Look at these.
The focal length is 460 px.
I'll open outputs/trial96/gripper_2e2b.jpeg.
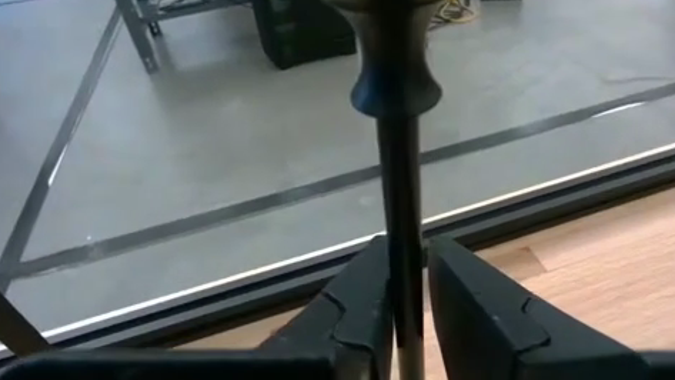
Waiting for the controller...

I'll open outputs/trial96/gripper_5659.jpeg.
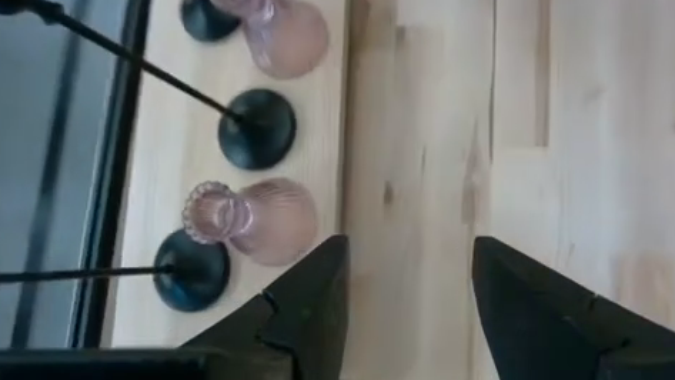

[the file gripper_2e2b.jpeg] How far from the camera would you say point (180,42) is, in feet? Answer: 9.7 feet.
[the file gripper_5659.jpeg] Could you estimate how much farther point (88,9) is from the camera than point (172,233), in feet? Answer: 4.1 feet.
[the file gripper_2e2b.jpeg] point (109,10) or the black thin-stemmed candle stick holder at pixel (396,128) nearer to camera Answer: The black thin-stemmed candle stick holder at pixel (396,128).
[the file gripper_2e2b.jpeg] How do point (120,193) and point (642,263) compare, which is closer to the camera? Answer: Point (642,263).
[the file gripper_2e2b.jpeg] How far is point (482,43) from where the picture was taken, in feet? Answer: 8.0 feet.
